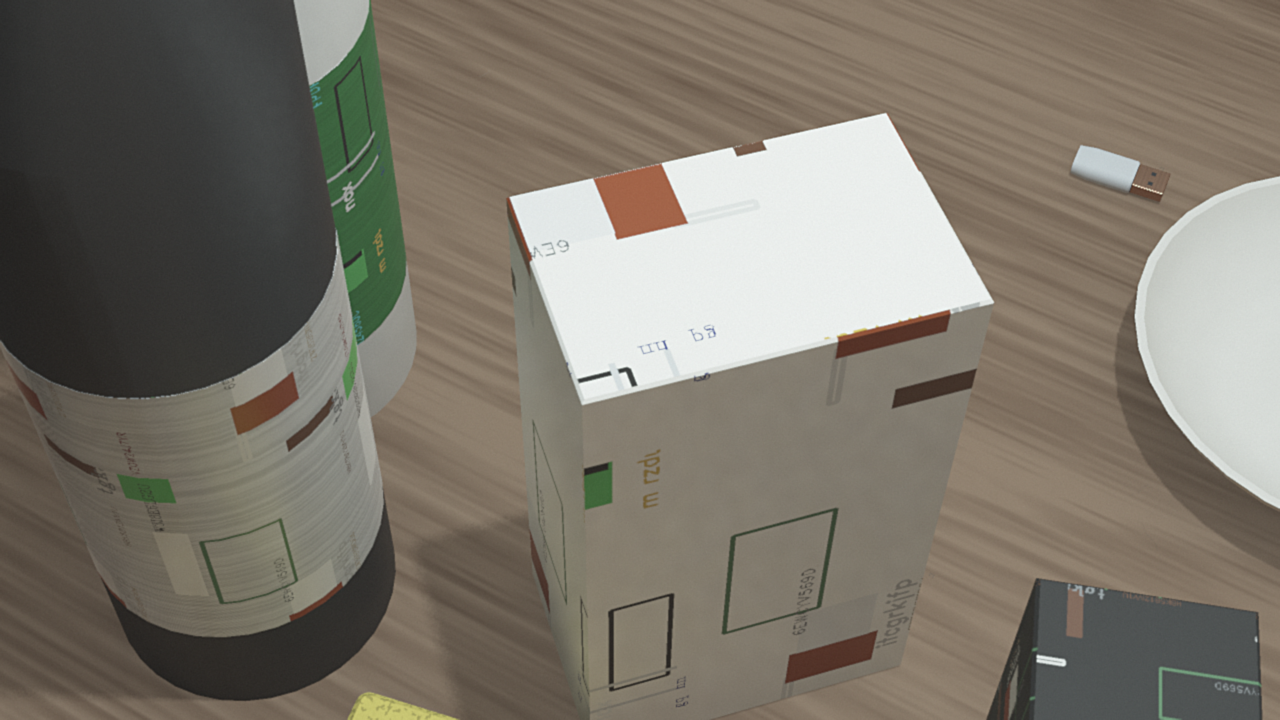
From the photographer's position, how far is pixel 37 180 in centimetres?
37.2

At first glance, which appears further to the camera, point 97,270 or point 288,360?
point 288,360

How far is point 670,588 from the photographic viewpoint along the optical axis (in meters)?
0.481

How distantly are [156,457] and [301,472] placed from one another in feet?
0.140

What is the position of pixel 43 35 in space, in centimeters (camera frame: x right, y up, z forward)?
(-11.8, 6.4, 35.9)

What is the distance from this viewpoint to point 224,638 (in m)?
0.523

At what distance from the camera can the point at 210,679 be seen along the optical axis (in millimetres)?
544

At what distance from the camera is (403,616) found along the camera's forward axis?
57.3 centimetres

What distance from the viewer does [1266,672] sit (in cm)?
56.4

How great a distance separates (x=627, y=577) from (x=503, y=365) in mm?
179

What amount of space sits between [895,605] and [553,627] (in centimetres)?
10.6

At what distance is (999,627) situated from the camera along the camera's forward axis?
0.573m

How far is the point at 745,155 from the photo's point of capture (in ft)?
1.479

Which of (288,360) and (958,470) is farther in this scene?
(958,470)

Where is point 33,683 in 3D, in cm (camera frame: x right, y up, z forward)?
(-18.6, -9.9, 55.7)

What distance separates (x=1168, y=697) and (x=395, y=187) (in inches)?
12.28

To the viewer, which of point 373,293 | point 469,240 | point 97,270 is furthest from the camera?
point 469,240
